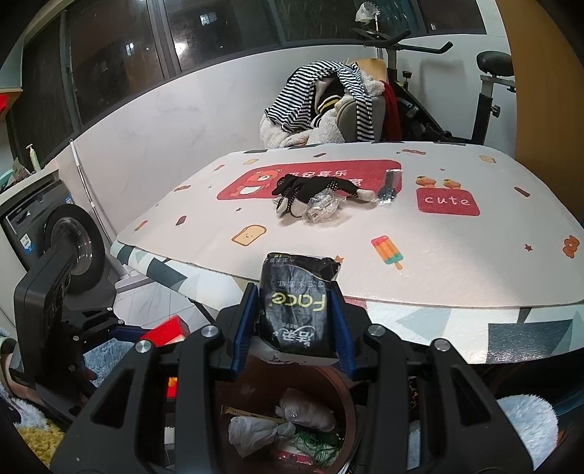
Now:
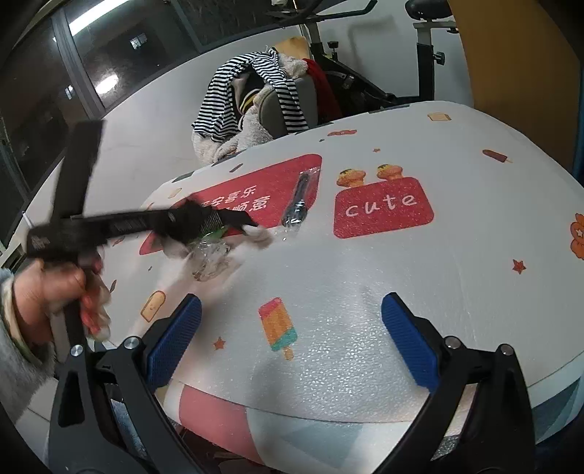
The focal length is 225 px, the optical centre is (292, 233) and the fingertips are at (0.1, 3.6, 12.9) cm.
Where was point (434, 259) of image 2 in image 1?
[480, 233]
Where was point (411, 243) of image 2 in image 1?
[466, 222]
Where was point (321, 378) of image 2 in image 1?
[424, 282]
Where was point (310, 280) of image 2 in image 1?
[407, 230]
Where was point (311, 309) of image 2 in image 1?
[410, 245]
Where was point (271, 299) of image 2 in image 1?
[380, 236]
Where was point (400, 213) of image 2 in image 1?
[459, 207]
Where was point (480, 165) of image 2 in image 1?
[511, 195]
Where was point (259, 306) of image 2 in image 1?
[371, 239]
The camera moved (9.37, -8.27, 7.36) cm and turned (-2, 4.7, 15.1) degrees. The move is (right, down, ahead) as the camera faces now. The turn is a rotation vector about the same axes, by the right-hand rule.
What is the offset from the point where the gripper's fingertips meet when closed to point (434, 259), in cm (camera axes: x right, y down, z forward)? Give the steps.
In image 1: (480, 233)
Lens distortion: too large to triangulate
Estimated depth ~ 13.9 cm
Right of the camera ~ 10.3 cm
Down from the camera ~ 1.9 cm
Offset = (right, down, depth) - fingertips = (10.3, 1.9, 13.9) - (0.1, 3.6, 12.9) = (10.2, -1.7, 1.0) cm
Between the fingers? no
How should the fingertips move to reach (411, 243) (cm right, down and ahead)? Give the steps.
In image 1: (466, 222)
Lens distortion: too large to triangulate
Estimated depth ~ 15.9 cm
Right of the camera ~ 9.4 cm
Down from the camera ~ 0.7 cm
Offset = (right, down, depth) - fingertips = (9.4, 0.7, 15.9) - (0.1, 3.6, 12.9) = (9.3, -2.9, 3.0) cm
Between the fingers? no
